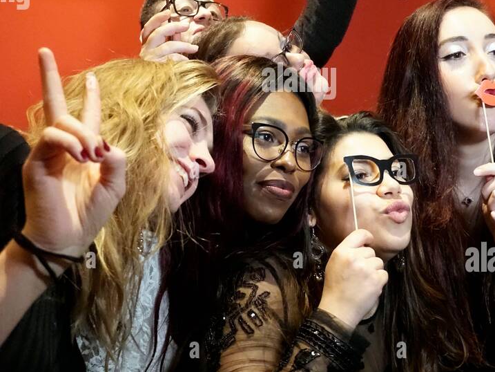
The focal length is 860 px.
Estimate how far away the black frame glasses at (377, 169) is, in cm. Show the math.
Opposite edges: (348, 171), (416, 170)
Real size ~ 13.9 cm
Apparent size = sqrt((416 - 348)**2 + (171 - 170)**2) = 68 px
Distance = focal length * real size / apparent size = 860 * 13.9 / 68 = 175.8 cm
